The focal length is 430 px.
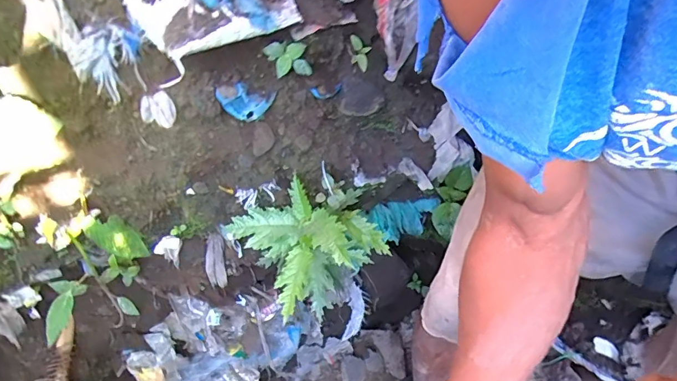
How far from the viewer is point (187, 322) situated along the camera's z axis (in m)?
0.72

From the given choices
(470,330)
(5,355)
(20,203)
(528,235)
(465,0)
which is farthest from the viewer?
(5,355)

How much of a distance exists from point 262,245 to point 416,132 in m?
0.28

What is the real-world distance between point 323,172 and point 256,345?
1.385ft

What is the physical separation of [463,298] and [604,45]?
23.9 cm

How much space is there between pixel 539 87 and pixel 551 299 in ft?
0.69

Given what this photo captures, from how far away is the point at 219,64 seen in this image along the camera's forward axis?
51.0cm

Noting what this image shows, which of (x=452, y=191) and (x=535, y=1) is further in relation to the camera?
(x=452, y=191)

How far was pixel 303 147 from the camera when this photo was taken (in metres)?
0.59

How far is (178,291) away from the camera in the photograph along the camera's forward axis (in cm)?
69.1

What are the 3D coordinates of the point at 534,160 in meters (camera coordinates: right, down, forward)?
(0.098, -0.015, 0.225)

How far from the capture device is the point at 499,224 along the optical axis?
34.8 centimetres

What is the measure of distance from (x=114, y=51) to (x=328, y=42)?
0.24 meters

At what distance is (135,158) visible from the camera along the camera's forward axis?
547mm

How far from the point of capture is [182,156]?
1.806 ft

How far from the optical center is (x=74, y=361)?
0.60 m

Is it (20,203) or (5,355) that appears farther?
(5,355)

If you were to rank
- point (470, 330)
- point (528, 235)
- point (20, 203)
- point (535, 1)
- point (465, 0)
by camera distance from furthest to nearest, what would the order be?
point (20, 203), point (470, 330), point (528, 235), point (465, 0), point (535, 1)

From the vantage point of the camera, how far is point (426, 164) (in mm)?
671

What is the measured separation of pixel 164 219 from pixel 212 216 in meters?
0.07

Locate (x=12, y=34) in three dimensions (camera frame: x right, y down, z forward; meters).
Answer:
(-0.339, -0.162, 0.437)

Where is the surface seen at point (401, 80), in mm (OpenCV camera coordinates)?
(87, -152, 613)
